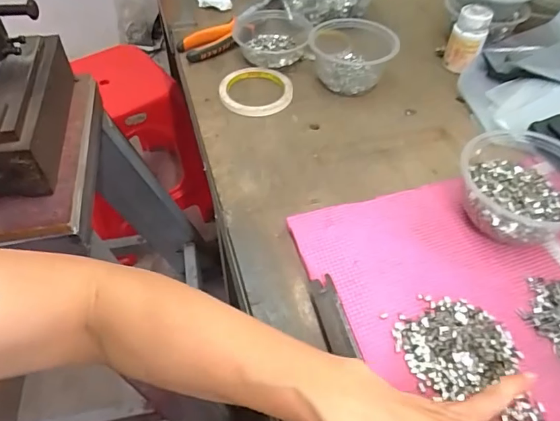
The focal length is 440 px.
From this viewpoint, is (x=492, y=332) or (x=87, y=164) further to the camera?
(x=87, y=164)

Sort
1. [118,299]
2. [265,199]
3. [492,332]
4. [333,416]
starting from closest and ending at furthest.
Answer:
1. [333,416]
2. [118,299]
3. [492,332]
4. [265,199]

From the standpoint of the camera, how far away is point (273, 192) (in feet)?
1.555

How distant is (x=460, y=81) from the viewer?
23.13 inches

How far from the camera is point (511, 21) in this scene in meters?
0.609

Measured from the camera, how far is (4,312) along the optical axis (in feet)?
0.813

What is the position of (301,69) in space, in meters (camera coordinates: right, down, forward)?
(0.030, -0.205, 0.613)

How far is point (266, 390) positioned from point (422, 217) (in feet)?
0.820

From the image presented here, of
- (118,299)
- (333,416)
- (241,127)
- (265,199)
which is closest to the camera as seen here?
(333,416)

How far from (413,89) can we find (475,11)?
126 mm

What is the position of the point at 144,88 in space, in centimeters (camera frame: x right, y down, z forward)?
(-32.8, -29.5, 101.3)

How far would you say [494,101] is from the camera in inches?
21.79

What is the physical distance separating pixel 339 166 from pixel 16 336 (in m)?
0.353

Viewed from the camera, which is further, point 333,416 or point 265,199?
point 265,199

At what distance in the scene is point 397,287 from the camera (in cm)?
39.5

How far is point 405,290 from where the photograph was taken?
0.393m

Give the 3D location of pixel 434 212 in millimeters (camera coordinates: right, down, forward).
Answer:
(154, 0, 449)

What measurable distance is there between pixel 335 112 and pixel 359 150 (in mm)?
69

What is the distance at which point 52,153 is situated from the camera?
0.513m

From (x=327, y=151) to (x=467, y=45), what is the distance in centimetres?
25.5

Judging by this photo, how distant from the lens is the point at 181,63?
0.624 meters

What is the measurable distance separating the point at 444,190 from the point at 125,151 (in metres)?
0.558
